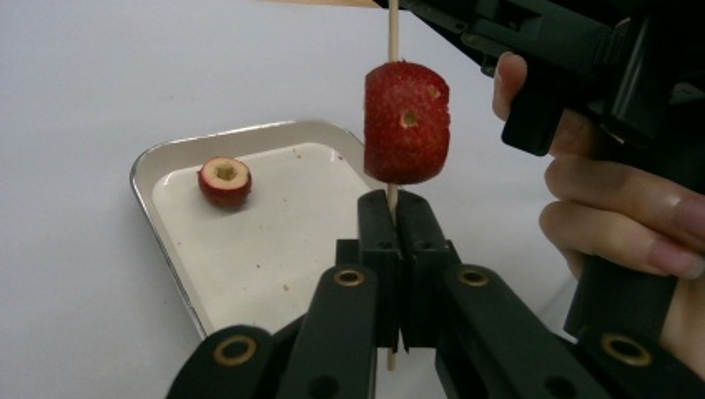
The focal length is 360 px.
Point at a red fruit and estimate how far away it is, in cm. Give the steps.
Pixel: (408, 90)
Edges: (407, 62), (407, 183)
Size in the image = 183 − 62 = 121 px
Physical size ≈ 2.9 cm
Depth = focal length × physical size ÷ size in the image = 360 × 2.9 ÷ 121 = 8.6 cm
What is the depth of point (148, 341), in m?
0.155
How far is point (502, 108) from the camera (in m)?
0.152
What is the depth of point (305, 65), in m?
0.362
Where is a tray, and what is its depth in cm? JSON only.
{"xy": [250, 253], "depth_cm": 19.7}
